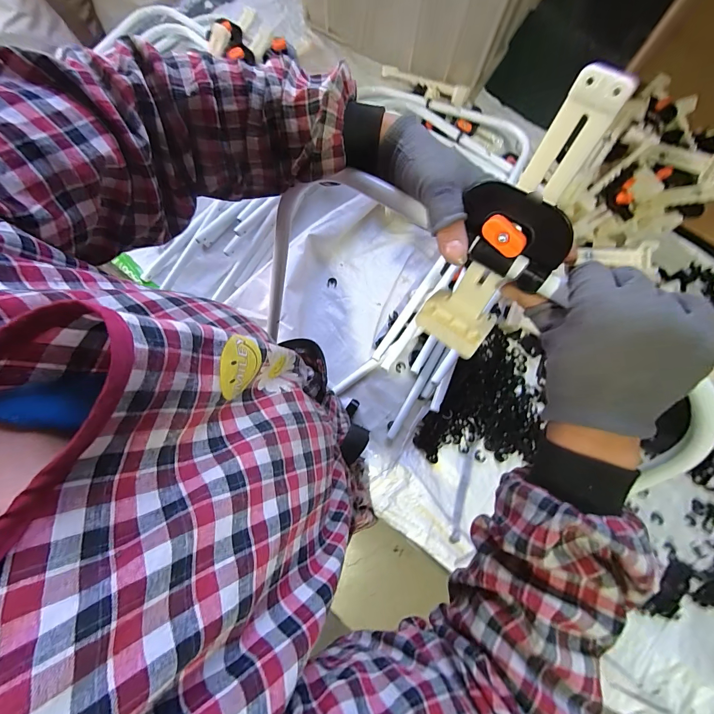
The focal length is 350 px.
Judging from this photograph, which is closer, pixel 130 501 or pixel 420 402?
pixel 130 501

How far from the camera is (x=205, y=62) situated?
0.249 metres

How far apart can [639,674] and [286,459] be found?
0.772m

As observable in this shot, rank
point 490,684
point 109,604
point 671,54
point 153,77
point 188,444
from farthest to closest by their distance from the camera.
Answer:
point 671,54 > point 153,77 > point 490,684 > point 188,444 > point 109,604

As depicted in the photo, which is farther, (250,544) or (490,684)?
(490,684)

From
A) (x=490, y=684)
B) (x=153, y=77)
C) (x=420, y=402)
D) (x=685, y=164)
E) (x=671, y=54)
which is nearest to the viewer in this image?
(x=490, y=684)

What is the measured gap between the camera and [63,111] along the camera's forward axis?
0.670ft

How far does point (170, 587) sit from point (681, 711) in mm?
870

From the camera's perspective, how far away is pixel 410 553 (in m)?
1.235

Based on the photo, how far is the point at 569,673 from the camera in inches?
7.94

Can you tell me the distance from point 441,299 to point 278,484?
0.693ft

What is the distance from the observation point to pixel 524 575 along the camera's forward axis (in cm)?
22.5

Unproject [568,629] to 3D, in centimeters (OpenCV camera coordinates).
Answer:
(12.9, 16.6, 21.0)

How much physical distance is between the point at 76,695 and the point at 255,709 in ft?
0.219

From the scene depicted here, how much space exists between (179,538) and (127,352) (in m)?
0.076

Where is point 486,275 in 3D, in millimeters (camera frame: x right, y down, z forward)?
(109, -69, 291)

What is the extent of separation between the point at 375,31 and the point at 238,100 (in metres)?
0.882

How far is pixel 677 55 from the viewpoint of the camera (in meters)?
0.908

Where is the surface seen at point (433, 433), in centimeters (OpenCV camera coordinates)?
(13.9, 14.0, 63.0)

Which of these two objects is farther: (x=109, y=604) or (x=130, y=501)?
(x=130, y=501)

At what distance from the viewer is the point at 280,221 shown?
13.12 inches

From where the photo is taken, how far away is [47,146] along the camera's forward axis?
0.632 ft

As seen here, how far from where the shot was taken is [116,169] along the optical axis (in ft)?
0.747
